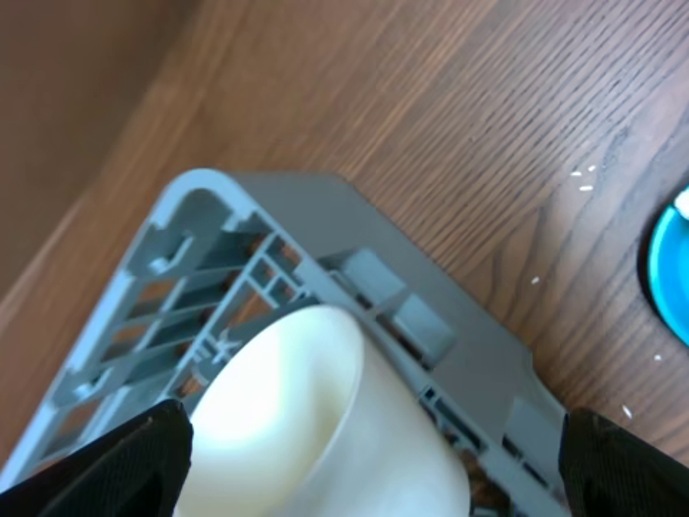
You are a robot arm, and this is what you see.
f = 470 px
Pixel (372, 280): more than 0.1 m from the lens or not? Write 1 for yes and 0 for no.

1

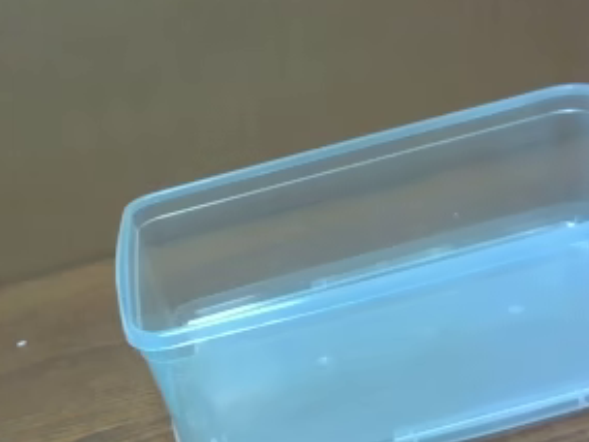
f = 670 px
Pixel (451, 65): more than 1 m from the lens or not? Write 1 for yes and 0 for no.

0

